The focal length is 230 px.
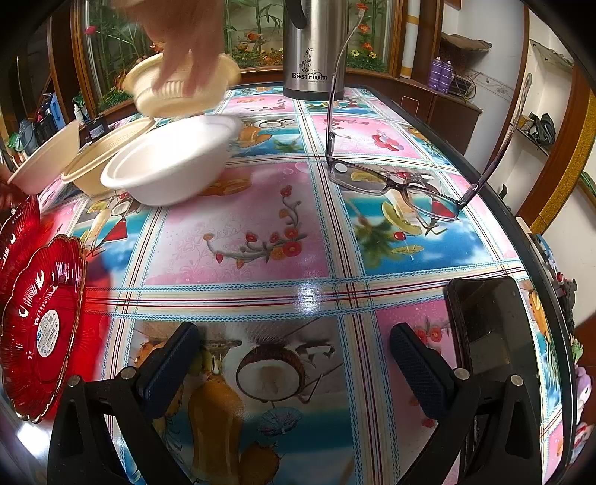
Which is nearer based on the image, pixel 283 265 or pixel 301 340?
pixel 301 340

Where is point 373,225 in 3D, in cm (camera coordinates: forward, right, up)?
(16.2, 5.8, 2.4)

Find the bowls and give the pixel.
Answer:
(168, 164)

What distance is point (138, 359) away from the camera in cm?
10.1

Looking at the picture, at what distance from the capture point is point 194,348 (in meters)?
0.101

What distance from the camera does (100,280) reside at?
131 mm

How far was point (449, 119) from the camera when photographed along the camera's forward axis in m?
0.942

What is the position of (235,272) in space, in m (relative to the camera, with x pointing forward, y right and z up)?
(0.138, -0.036, -0.009)

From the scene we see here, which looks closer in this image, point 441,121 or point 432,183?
point 432,183

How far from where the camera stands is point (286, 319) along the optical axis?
0.120 metres

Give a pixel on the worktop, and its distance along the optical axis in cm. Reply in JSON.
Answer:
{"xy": [261, 231], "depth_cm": 15.7}

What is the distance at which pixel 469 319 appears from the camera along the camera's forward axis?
11.0 cm

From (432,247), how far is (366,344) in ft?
0.305

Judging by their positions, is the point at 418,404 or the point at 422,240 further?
the point at 422,240

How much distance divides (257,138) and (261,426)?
0.279 metres

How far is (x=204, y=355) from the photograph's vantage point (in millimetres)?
106

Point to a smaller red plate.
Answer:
(41,328)

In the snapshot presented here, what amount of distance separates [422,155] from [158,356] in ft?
1.055

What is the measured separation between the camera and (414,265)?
141 millimetres

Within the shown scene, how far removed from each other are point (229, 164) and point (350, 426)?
0.235 metres
